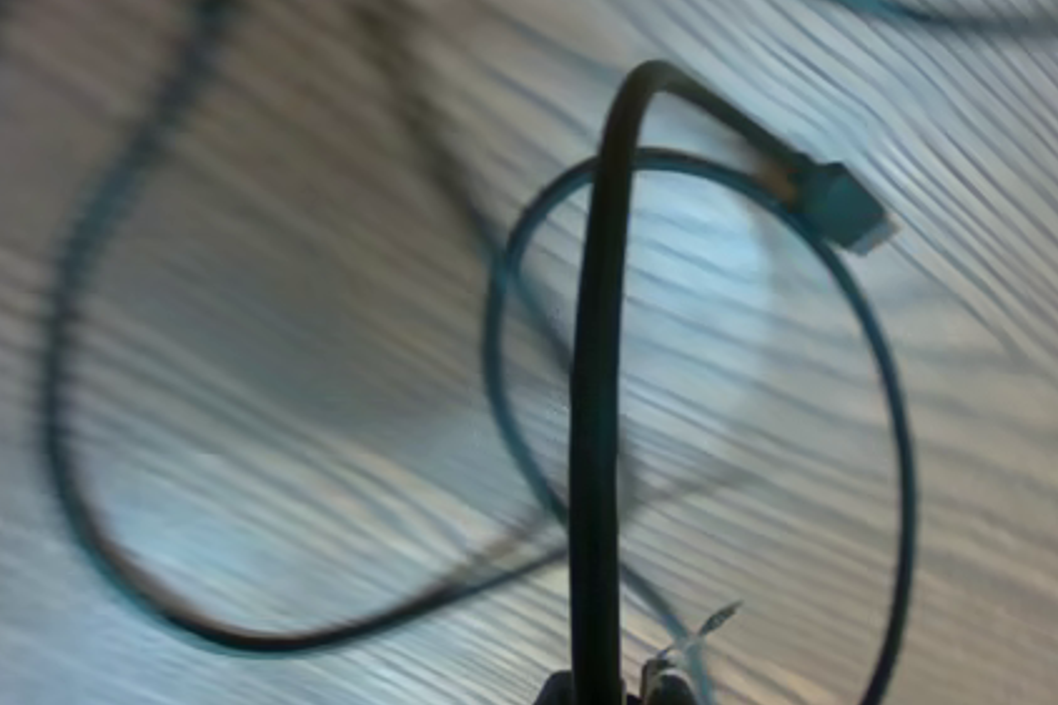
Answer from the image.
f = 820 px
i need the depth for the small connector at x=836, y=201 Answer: Roughly 208 millimeters from the viewpoint.
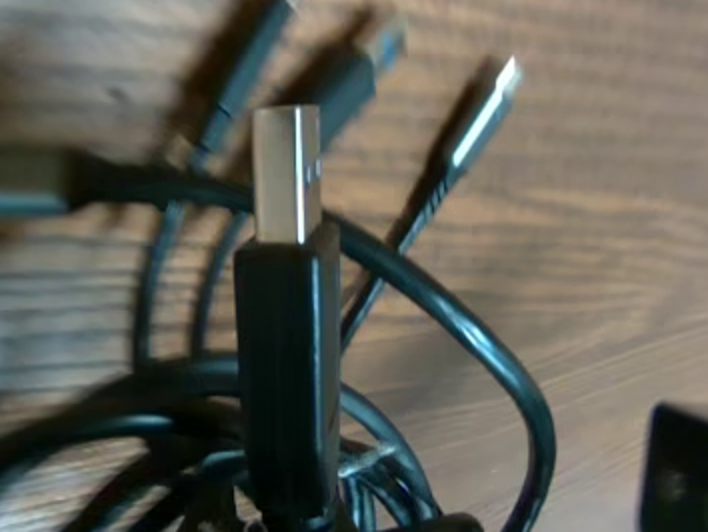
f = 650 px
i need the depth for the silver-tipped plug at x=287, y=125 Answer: Roughly 76 millimeters from the viewpoint.
